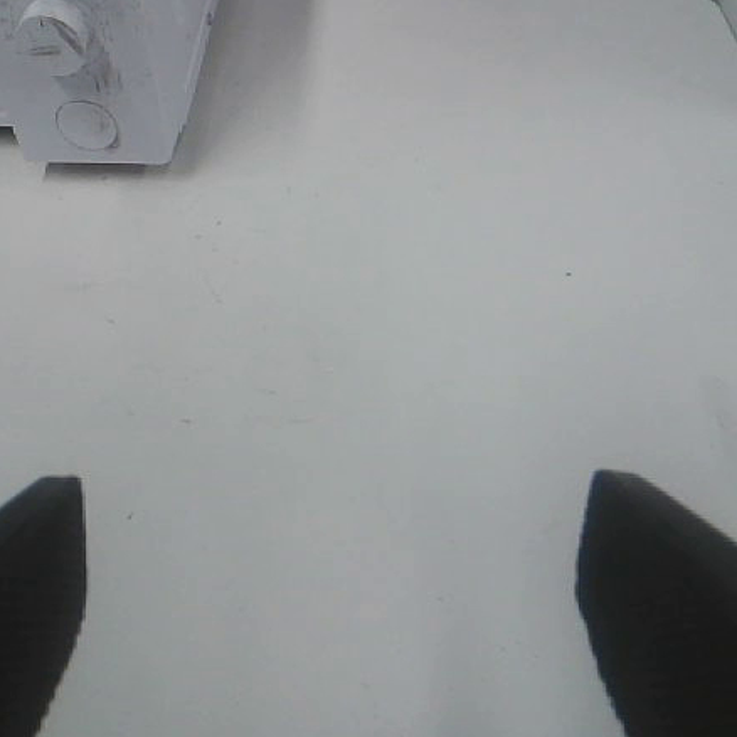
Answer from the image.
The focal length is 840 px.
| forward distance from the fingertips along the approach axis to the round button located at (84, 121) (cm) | 41.0 |
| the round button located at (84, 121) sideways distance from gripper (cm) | left by 13.8 |
